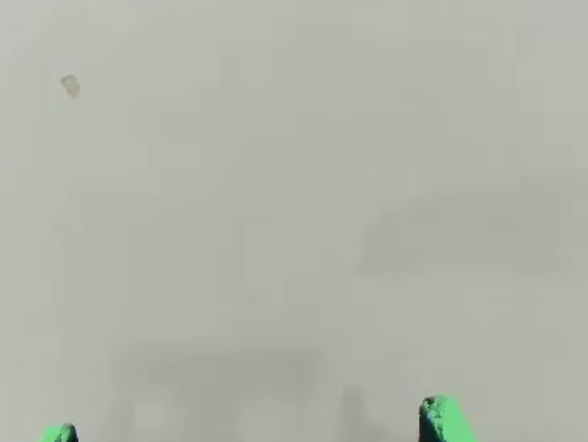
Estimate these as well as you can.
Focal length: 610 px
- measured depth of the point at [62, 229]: 0.265 meters.
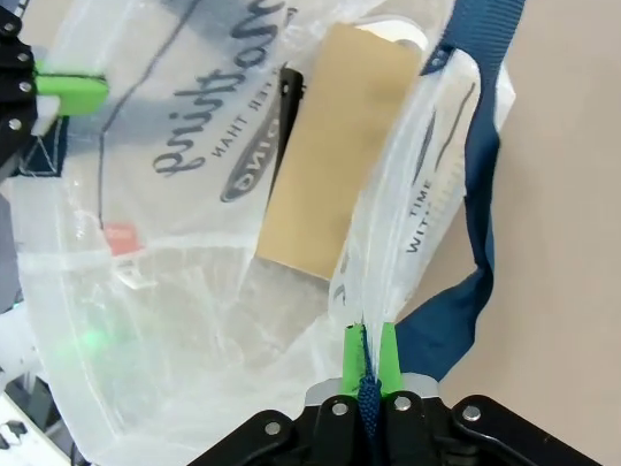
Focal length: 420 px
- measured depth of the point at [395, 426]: 0.090 meters.
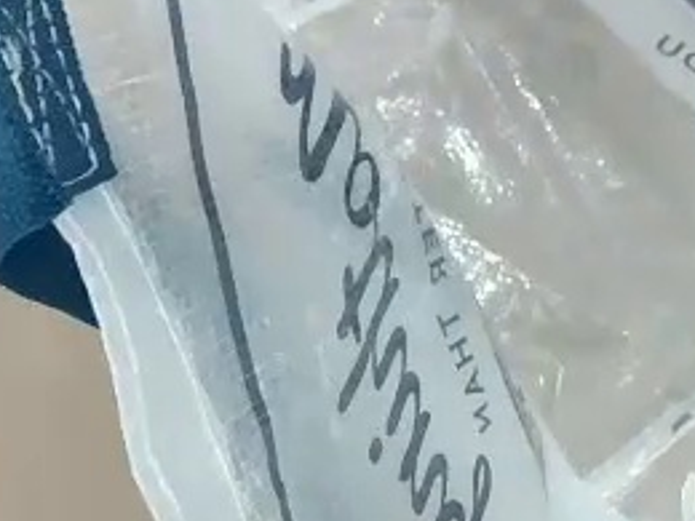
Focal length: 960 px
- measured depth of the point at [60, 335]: 0.379 meters.
